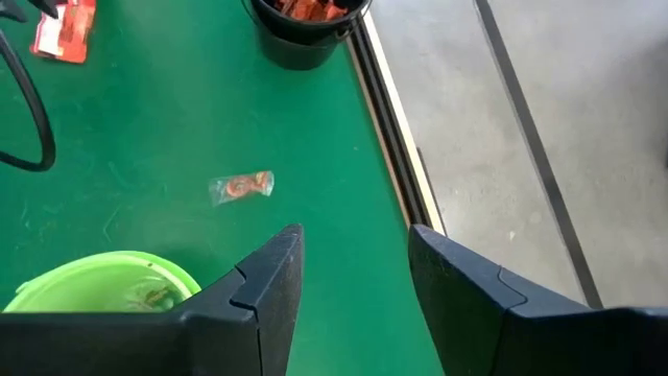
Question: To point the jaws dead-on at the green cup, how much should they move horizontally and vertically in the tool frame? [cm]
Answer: Shift it 21.7 cm to the left and 12.9 cm down.

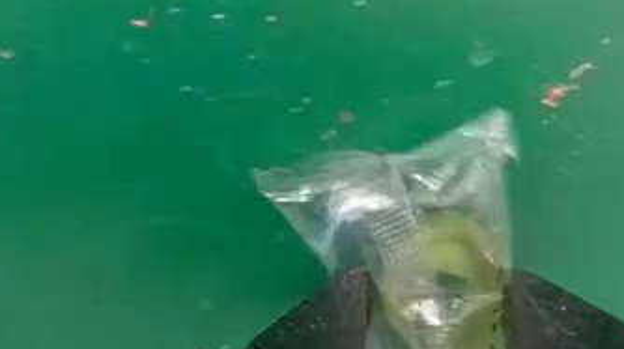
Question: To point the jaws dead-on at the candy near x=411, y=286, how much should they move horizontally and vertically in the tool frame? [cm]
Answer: Shift it 0.4 cm to the left and 0.3 cm up.

